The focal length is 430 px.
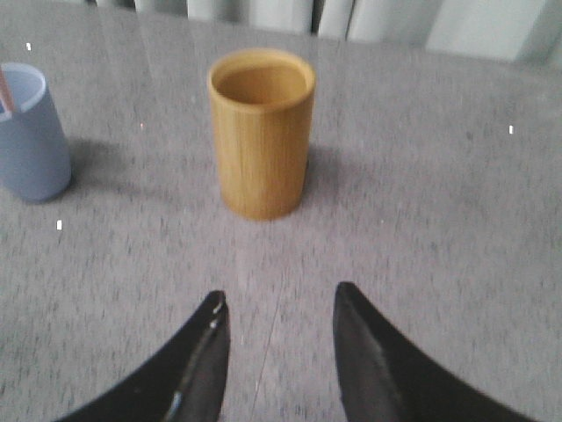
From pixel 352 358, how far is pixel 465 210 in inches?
13.47

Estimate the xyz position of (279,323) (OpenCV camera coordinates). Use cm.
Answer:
(-0.3, 9.2, 32.7)

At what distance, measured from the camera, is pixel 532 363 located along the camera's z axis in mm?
310

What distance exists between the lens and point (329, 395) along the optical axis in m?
0.29

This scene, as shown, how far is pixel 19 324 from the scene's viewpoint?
0.32m

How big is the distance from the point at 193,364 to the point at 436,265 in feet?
1.03

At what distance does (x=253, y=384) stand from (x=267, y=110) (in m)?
0.19

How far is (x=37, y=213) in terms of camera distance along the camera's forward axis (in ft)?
1.29

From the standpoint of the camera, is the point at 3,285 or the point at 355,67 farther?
the point at 355,67

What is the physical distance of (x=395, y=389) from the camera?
0.08m

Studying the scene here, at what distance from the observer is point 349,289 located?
0.360 feet

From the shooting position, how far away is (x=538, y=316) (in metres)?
0.34

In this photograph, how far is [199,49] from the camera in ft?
1.92

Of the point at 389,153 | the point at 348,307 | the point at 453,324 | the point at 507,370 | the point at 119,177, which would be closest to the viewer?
the point at 348,307

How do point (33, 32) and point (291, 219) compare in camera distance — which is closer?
point (291, 219)

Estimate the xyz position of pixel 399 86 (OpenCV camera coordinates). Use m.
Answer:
(0.145, -0.145, 0.543)

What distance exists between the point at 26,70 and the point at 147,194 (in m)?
0.14

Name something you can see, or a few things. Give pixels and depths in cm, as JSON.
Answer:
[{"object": "grey speckled table", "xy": [439, 220], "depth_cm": 39.8}, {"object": "blue cup", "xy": [31, 132], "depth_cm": 33.6}, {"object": "bamboo cup", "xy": [261, 132], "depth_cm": 29.8}]
